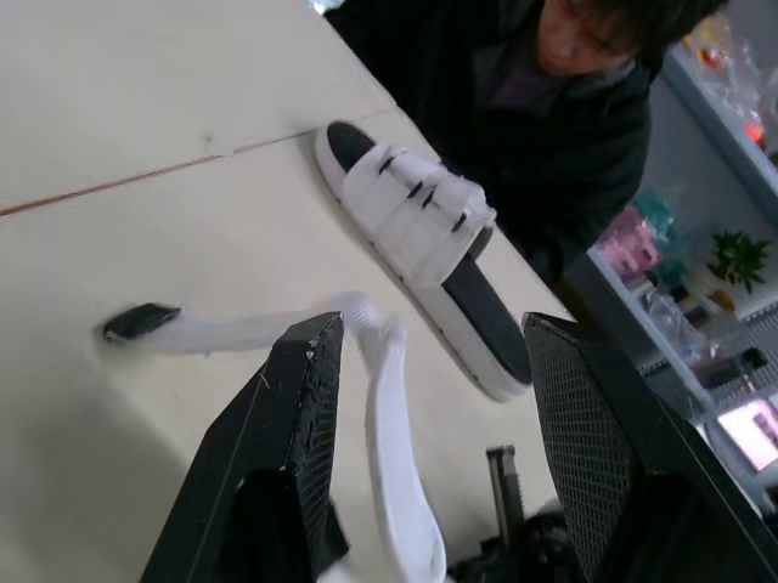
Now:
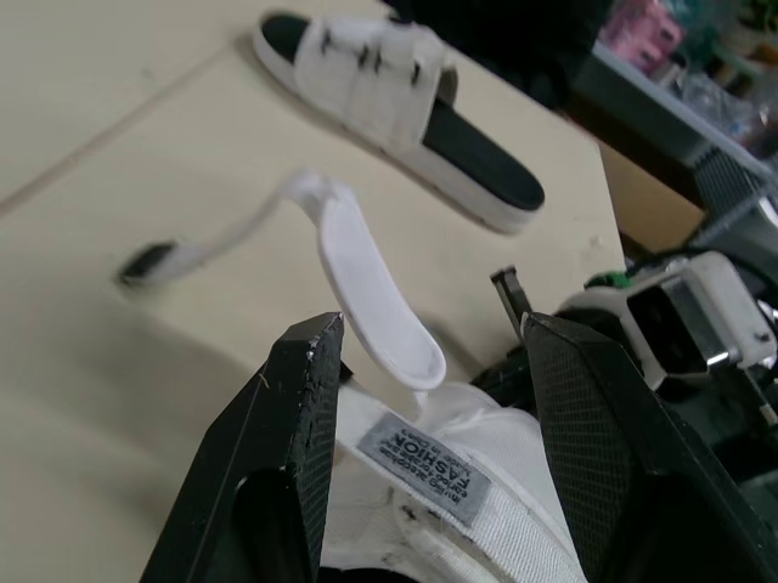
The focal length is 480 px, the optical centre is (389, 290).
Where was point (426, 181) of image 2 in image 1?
[433, 322]
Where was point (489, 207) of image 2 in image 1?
[487, 368]
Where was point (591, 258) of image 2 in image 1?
hidden
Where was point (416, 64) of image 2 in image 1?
[463, 215]
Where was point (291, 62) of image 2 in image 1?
[345, 171]
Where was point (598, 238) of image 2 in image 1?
hidden
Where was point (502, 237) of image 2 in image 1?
[490, 401]
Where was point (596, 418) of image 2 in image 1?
on the gripper
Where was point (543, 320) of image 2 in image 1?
on the gripper
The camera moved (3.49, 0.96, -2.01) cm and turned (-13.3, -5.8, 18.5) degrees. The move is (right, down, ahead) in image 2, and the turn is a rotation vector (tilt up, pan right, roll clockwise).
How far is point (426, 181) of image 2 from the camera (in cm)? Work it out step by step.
Match in image 1: (433, 322)
Lens distortion: small
Corrected for the turn = (433, 322) rotated by (13.3, 5.8, -18.5) degrees = (473, 187)
Disparity in x = 473 - 426 = 47 px
Pixels from centre = 473 - 389 = 84 px
Depth = (focal length * move right - pixels from centre * move ahead) / disparity = (480 * 3.49 - 84 * (-2.01)) / 47 = (1675.2 - (-168.84)) / 47 = 1844.04 / 47 = 39.2 cm
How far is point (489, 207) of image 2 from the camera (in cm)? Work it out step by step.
Match in image 1: (487, 368)
Lens distortion: small
Corrected for the turn = (487, 368) rotated by (13.3, 5.8, -18.5) degrees = (540, 214)
Disparity in x = 540 - 489 = 51 px
Pixels from centre = 540 - 389 = 151 px
Depth = (focal length * move right - pixels from centre * move ahead) / disparity = (480 * 3.49 - 151 * (-2.01)) / 51 = (1675.2 - (-303.51)) / 51 = 1978.71 / 51 = 38.8 cm
